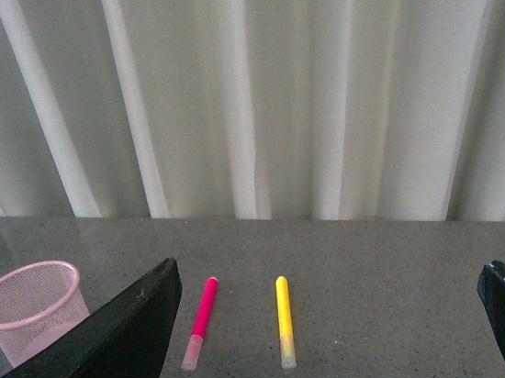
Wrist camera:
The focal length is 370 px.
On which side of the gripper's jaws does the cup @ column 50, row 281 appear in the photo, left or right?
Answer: Left
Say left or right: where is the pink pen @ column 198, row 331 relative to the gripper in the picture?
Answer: Left
